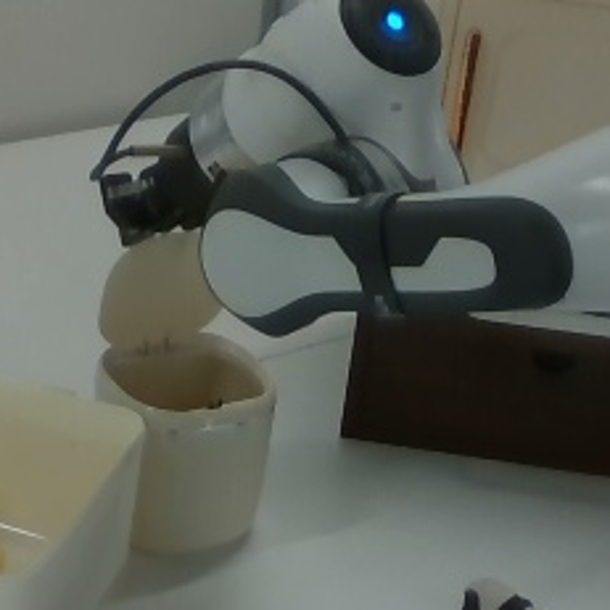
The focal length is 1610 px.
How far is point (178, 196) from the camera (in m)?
1.113
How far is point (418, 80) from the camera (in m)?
0.938
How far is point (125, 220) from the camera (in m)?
1.173
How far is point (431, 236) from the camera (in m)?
0.838
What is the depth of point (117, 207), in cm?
113.9
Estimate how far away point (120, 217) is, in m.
1.165
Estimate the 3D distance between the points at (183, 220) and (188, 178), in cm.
9.3
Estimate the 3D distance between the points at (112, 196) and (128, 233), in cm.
9.1
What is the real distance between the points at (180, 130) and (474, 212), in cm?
33.7
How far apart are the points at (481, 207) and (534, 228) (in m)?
0.031
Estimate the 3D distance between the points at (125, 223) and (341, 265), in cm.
33.5
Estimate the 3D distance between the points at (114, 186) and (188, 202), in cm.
6.2
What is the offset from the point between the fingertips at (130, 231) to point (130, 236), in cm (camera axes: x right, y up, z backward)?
0.1, -0.7, 1.6
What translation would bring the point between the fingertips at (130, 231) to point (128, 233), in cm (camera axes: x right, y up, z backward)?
-0.1, -0.5, 1.9
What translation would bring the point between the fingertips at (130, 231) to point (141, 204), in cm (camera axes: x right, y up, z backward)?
1.1, 1.1, 5.0
